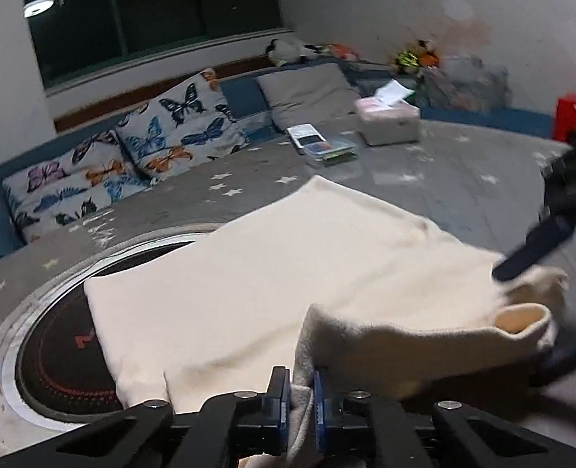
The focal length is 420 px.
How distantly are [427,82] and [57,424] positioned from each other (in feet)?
7.80

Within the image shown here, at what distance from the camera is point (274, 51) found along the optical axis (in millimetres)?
2545

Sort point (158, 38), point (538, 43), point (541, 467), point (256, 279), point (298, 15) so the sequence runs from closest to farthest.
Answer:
1. point (541, 467)
2. point (256, 279)
3. point (538, 43)
4. point (158, 38)
5. point (298, 15)

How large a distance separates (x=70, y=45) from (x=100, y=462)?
3.03 metres

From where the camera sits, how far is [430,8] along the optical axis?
7.170 ft

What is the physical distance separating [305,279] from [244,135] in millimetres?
2027

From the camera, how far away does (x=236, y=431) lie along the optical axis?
0.311ft

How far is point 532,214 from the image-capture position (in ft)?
1.12

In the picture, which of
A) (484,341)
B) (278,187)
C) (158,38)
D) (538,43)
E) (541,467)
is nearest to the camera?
(541,467)

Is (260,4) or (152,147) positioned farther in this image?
(260,4)

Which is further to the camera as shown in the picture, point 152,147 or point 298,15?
point 298,15

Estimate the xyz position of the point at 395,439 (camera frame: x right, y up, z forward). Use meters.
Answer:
(0.023, -0.044, 0.079)

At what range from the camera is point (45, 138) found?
1.85m

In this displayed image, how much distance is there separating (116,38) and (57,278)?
2.75m

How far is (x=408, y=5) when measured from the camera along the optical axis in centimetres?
229.8

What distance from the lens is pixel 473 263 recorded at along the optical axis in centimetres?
26.6

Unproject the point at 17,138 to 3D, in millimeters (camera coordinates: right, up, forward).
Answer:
(-1376, 522, 1753)

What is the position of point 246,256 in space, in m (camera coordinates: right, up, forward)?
(-0.036, -0.019, 0.360)

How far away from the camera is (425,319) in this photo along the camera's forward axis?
22.9 cm

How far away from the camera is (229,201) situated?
50.7cm

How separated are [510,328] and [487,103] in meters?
2.15

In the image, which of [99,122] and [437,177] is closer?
[437,177]

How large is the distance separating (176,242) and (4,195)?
1698 millimetres
